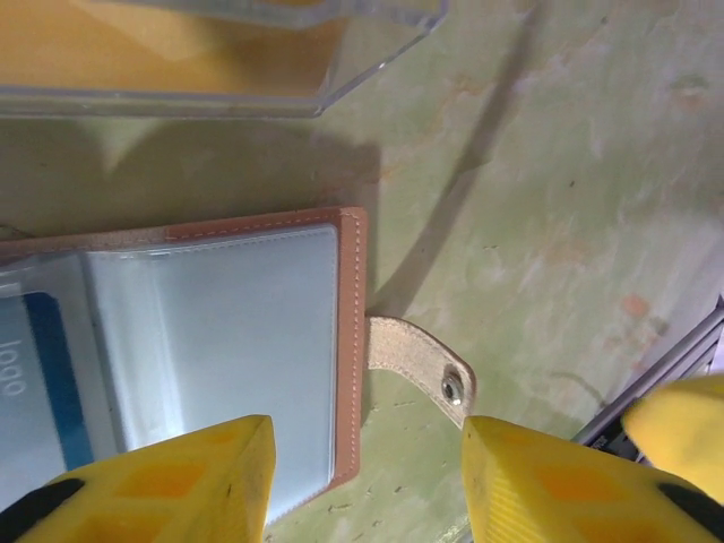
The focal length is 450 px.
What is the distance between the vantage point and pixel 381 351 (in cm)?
16.0

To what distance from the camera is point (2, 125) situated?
0.276 feet

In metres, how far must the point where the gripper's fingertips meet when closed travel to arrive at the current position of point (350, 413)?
0.06

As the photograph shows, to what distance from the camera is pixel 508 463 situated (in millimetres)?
70

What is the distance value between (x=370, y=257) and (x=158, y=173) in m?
0.07

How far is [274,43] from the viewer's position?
0.361 feet

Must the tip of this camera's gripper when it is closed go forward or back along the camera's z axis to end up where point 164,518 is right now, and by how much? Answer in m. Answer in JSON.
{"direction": "back", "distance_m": 0.038}

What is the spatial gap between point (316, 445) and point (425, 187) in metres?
0.10

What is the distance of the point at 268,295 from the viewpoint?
11.9 centimetres

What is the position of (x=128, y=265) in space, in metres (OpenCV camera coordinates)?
(-0.050, -0.001, 0.095)

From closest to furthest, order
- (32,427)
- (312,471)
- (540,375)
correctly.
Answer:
(32,427) < (312,471) < (540,375)

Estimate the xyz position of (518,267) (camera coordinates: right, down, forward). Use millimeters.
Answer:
(75, -2, 212)

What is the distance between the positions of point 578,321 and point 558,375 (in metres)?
0.04

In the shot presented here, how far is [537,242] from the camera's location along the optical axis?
21.6 centimetres

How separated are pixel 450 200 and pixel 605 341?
0.700ft

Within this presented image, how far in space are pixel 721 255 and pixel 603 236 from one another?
279 mm

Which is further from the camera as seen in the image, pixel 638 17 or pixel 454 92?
pixel 638 17

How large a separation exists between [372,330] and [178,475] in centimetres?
9.4

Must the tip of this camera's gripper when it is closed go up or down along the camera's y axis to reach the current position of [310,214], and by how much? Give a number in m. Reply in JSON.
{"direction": "up", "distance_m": 0.046}

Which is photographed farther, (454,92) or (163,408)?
(454,92)

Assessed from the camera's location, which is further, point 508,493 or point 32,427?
point 32,427

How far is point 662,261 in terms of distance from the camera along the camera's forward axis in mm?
336

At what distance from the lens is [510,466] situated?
0.228 feet

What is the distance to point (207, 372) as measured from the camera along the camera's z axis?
11.4 cm

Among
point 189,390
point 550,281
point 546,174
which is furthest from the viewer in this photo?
point 550,281

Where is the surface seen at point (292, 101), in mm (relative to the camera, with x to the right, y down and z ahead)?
(-19, -45, 118)

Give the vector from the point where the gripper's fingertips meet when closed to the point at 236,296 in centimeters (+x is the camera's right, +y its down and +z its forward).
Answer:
(-3.3, -2.3, 1.8)
